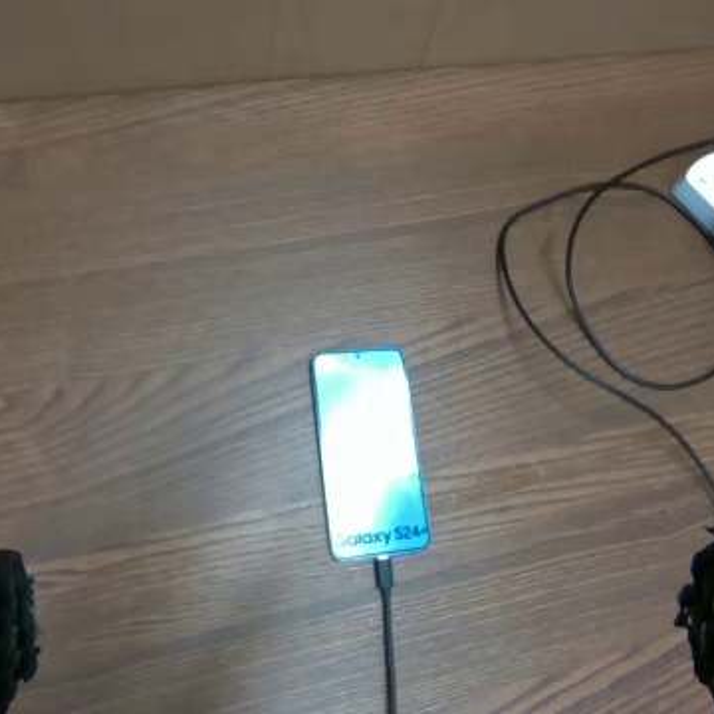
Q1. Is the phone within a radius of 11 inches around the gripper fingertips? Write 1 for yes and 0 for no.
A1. 0

